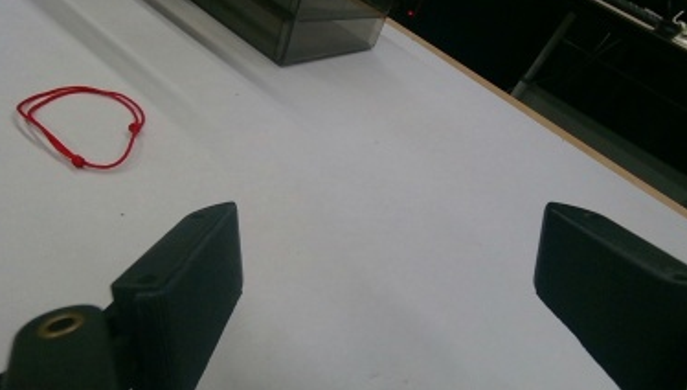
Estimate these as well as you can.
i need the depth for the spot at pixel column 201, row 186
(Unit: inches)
roughly 7 inches
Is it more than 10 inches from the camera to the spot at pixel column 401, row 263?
no
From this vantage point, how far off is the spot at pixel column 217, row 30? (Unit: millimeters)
roughly 307 millimeters
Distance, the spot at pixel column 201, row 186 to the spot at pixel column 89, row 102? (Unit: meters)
roughly 0.08 meters
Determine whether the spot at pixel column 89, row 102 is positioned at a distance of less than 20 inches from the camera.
yes
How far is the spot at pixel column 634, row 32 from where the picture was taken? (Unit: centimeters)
roughly 100 centimeters
